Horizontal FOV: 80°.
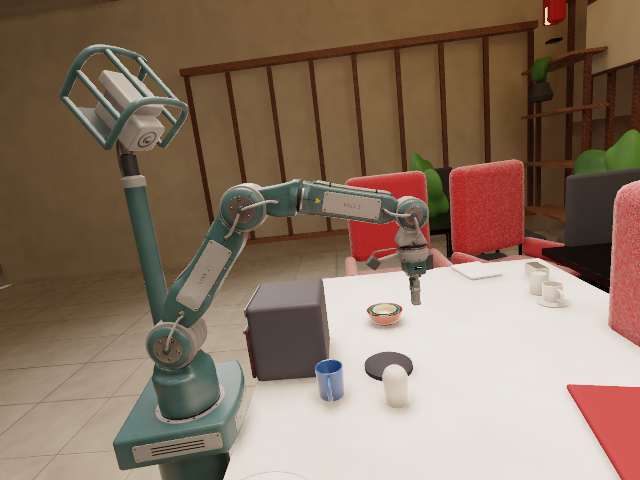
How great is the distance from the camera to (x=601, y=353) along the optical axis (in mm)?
1099

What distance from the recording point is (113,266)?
19.230 ft

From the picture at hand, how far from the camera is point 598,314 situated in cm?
132.7

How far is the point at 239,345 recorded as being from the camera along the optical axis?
120.39 inches

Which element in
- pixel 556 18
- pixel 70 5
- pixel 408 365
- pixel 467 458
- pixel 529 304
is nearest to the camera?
pixel 467 458

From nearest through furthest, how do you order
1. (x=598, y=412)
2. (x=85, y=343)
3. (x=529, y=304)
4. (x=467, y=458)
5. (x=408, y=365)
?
(x=467, y=458), (x=598, y=412), (x=408, y=365), (x=529, y=304), (x=85, y=343)

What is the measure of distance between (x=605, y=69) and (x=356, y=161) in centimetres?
284.6

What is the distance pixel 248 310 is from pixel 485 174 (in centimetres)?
203.5

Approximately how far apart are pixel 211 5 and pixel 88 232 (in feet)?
12.10

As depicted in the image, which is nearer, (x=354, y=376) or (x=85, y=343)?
(x=354, y=376)

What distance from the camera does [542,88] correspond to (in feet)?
13.15

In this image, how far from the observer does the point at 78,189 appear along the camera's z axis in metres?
5.62

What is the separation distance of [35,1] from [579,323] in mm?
6561

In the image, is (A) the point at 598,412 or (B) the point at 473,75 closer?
(A) the point at 598,412

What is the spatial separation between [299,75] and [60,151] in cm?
361.1

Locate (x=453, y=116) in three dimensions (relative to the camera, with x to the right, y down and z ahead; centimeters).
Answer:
(180.9, -167.3, 517.7)

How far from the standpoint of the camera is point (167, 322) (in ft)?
2.84

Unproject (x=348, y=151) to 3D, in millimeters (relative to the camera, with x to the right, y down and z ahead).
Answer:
(398, -1236, 5337)

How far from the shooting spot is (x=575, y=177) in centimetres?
213.3

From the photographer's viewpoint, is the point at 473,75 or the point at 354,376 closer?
the point at 354,376

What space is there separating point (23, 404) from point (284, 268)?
3036mm

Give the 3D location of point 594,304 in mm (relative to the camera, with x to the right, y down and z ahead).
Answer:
(1009, 237, 1404)

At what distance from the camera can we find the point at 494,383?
1022mm
